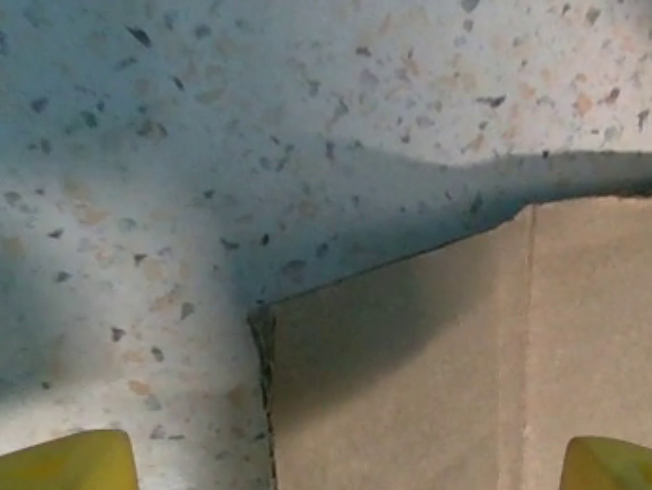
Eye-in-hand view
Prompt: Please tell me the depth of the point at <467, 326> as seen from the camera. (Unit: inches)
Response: about 5.0 inches

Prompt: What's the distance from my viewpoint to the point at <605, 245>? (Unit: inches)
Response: about 5.2 inches

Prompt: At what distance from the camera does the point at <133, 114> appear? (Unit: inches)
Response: about 3.9 inches

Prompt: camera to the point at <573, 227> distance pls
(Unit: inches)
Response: about 5.1 inches

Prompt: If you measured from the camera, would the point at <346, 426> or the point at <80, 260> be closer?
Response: the point at <80, 260>

